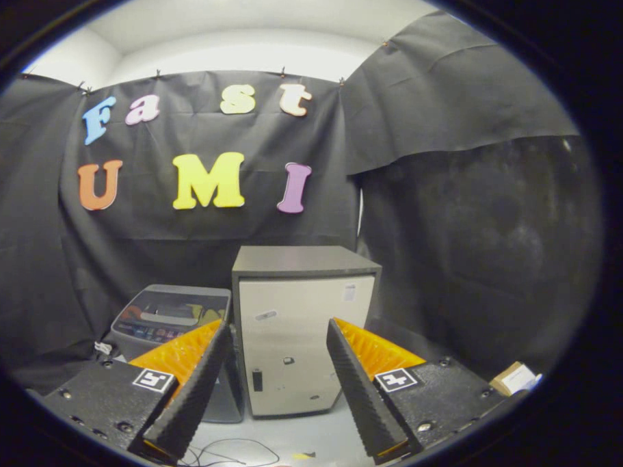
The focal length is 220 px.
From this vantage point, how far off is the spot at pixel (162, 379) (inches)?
2.1 inches
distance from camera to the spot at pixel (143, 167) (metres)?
0.695 metres
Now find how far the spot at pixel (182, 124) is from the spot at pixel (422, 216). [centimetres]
106.9 centimetres
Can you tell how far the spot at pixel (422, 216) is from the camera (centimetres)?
73.5 centimetres
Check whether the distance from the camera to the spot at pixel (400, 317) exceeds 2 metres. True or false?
false
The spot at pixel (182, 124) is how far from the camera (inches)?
28.4 inches
